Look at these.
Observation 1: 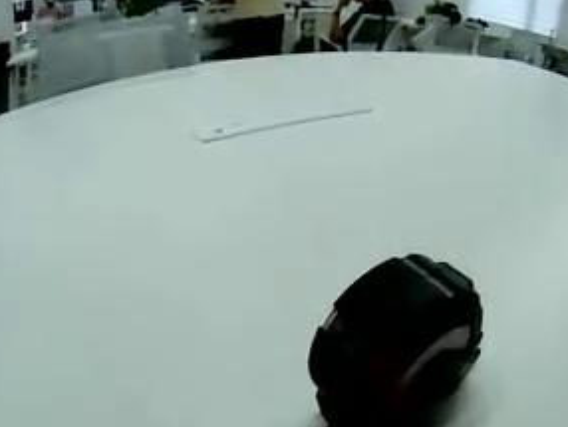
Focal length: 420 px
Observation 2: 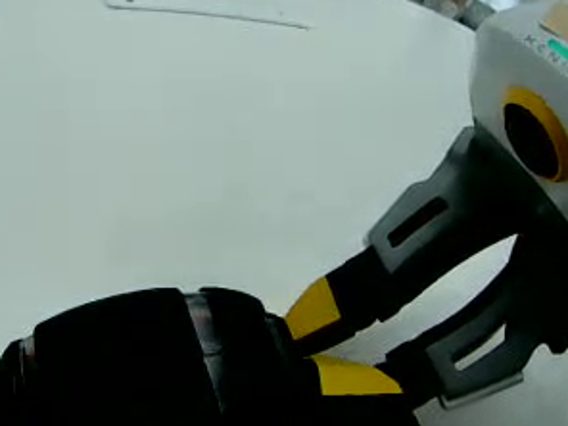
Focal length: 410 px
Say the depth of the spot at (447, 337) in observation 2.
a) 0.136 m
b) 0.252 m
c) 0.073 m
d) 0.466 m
a)
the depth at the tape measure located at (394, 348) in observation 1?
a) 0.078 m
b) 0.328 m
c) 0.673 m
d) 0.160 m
d)
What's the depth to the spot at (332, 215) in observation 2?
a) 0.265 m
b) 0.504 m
a)
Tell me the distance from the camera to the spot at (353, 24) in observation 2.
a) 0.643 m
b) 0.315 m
a)
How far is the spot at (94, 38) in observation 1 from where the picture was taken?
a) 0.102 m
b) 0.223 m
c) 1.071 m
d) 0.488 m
c)
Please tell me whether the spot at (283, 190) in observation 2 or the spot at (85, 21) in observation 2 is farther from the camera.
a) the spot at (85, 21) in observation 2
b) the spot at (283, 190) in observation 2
a)
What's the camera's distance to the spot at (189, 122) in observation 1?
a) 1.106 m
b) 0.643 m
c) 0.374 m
b)
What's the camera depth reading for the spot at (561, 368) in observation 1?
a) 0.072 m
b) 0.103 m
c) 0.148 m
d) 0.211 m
d)
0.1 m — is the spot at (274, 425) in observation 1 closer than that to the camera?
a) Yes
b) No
b)
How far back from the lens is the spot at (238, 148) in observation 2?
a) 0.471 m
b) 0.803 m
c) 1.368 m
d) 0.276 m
d)
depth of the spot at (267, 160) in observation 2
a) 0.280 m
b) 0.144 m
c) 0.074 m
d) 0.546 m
a)
